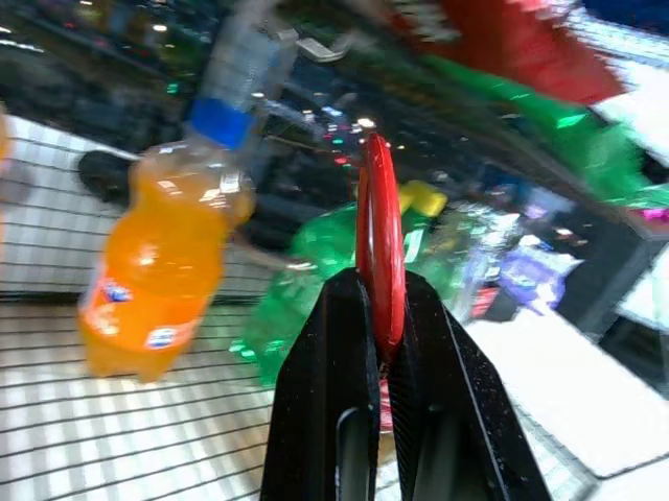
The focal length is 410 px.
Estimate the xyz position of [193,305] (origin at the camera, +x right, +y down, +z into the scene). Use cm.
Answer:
(-7.5, 3.0, 22.2)

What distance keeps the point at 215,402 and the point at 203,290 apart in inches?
3.31

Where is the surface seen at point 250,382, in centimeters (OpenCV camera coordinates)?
(-5.7, 9.1, 28.3)

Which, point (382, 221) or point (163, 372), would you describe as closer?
point (382, 221)

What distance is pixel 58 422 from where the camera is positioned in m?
0.205

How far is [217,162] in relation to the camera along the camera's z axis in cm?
19.9

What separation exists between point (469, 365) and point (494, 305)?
58.6cm

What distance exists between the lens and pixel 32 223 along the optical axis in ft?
0.749

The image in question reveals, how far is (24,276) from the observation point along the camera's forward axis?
236mm

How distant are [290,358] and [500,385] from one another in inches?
1.35

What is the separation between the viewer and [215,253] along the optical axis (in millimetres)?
216

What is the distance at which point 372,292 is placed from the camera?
72 millimetres

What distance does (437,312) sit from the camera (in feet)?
0.245

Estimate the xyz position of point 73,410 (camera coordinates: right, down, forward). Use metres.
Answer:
(-0.135, 0.084, 0.213)

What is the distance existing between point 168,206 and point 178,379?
0.401 ft

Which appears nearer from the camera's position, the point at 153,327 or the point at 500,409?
the point at 500,409

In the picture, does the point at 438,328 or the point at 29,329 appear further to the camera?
the point at 29,329

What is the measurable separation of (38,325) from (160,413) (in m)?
0.091

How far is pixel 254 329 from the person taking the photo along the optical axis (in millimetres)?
299

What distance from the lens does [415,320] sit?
0.238 feet

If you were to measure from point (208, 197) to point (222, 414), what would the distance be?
13.8 centimetres
